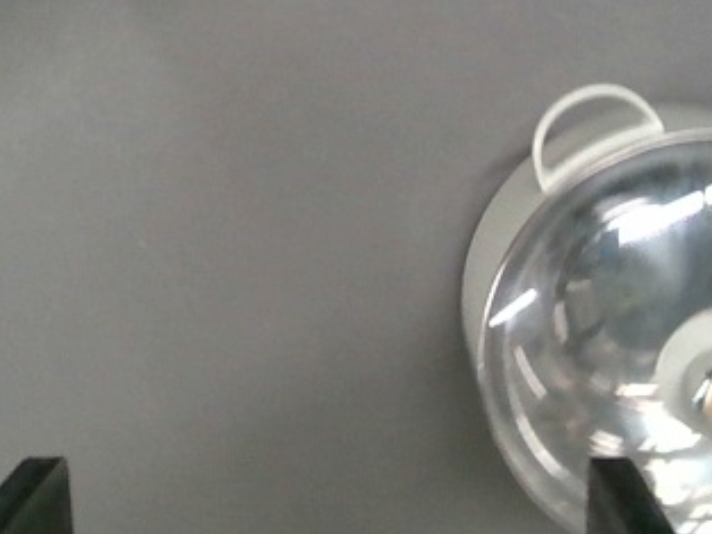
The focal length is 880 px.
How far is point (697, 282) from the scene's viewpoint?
572 millimetres

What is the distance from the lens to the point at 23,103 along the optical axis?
58.8 centimetres

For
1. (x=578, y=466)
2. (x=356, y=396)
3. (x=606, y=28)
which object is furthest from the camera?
(x=356, y=396)

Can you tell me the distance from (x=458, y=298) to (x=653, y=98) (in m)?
0.186

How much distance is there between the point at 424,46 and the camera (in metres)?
0.565

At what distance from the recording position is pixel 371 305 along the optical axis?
61.0cm

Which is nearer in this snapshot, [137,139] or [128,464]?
[137,139]

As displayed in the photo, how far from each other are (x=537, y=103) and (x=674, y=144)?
0.455 feet

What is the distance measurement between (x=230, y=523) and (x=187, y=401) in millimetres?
97

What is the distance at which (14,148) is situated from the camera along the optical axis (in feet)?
1.955

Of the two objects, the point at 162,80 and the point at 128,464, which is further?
the point at 128,464

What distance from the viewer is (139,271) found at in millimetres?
613

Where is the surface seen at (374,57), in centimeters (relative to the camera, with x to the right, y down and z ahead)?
(1.2, -13.8, 56.9)

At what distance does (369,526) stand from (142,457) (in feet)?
0.557

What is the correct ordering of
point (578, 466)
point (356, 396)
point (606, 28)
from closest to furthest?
point (578, 466) < point (606, 28) < point (356, 396)

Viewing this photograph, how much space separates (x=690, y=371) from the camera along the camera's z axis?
426 mm

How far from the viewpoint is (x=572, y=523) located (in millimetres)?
495

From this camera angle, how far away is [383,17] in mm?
562

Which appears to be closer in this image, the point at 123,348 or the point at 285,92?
the point at 285,92

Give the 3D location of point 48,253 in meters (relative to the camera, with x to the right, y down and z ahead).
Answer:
(-0.212, -0.010, 0.613)

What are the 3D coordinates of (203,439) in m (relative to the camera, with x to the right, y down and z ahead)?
(-0.108, 0.121, 0.641)

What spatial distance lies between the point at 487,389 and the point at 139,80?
0.302m

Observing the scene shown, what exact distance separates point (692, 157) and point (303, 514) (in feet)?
1.224
